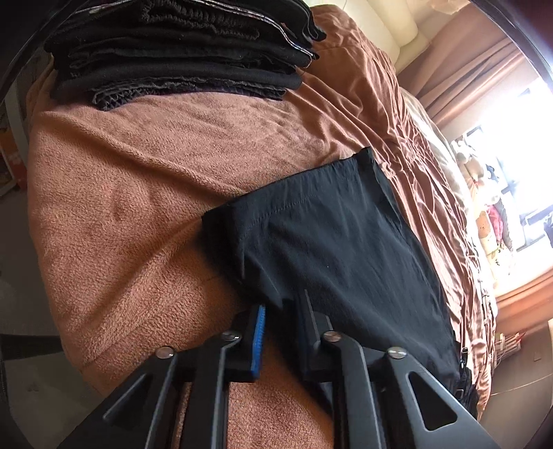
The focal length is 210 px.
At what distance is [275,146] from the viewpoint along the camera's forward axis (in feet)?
0.608

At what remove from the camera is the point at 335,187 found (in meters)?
0.191

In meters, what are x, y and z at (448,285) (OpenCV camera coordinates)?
(0.377, 0.100, 0.347)

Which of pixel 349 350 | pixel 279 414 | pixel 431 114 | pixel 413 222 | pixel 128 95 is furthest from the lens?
pixel 431 114

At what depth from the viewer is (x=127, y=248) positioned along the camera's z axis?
0.085 meters

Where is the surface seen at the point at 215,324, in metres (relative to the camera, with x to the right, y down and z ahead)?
(-0.031, 0.042, 0.097)

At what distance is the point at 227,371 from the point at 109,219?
91mm

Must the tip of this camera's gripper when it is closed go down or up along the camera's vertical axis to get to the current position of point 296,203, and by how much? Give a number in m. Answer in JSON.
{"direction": "up", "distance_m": 0.061}

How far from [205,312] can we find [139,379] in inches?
1.97

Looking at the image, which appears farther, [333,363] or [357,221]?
[357,221]

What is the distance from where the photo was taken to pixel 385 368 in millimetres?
60

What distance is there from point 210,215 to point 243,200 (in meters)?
0.022

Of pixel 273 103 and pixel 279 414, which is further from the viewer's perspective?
pixel 273 103

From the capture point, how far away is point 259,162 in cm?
16.3

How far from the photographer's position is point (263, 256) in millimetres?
124

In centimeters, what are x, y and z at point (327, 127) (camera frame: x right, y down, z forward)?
(6.8, -15.0, 25.1)

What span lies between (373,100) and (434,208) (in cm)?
31.1

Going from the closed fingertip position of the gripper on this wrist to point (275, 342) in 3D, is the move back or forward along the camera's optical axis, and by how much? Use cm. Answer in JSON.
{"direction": "back", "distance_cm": 2.4}

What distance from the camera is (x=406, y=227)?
0.258 m

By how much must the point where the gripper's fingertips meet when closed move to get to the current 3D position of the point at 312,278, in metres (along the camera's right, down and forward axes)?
(0.023, -0.010, 0.002)

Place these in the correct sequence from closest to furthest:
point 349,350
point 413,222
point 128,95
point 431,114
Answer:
point 349,350 → point 128,95 → point 413,222 → point 431,114

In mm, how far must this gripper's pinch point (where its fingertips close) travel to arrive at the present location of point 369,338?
82

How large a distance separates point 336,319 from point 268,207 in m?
0.086

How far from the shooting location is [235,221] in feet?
0.366

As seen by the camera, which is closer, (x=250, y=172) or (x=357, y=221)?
(x=250, y=172)

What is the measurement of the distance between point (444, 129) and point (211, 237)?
1.688 meters

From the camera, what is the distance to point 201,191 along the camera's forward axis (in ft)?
0.389
